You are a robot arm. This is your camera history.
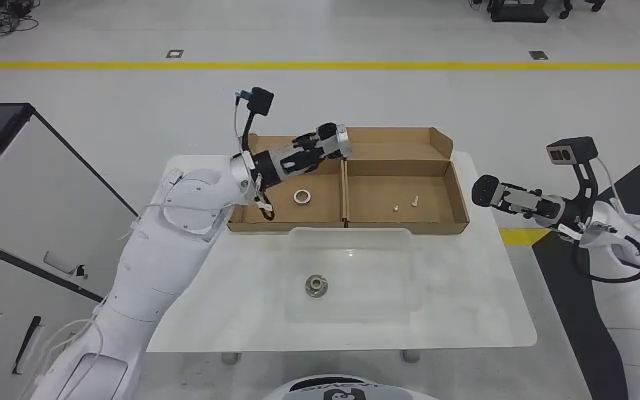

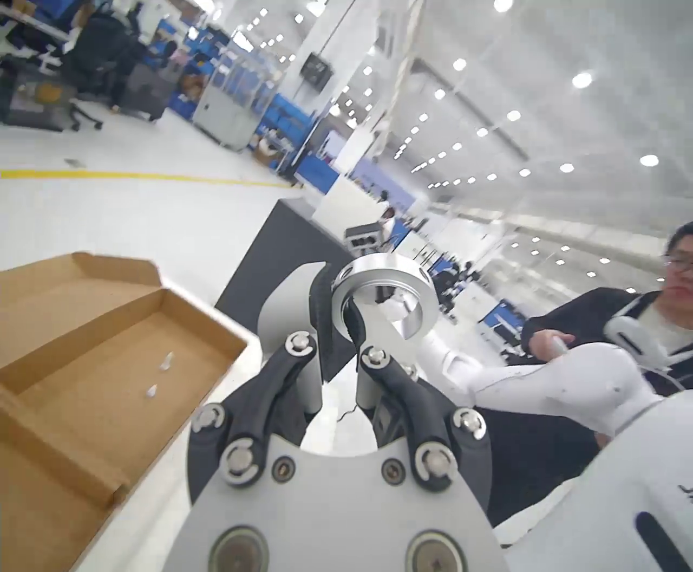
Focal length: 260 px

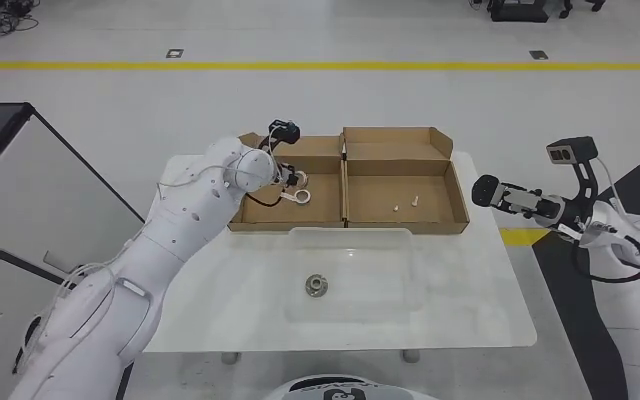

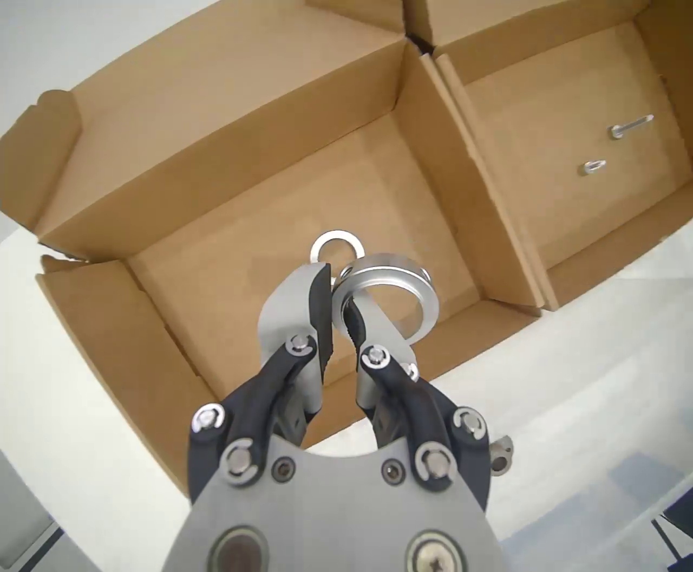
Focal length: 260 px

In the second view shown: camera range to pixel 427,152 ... 6.5 m
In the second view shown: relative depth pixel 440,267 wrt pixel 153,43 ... 2.4 m
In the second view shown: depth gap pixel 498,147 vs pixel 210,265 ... 3.2 m
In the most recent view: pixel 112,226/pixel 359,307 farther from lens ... pixel 112,226
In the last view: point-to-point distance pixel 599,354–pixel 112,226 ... 0.5 m
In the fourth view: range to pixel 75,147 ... 0.2 m
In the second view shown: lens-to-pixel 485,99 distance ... 4.6 m
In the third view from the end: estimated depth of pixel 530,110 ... 4.1 m
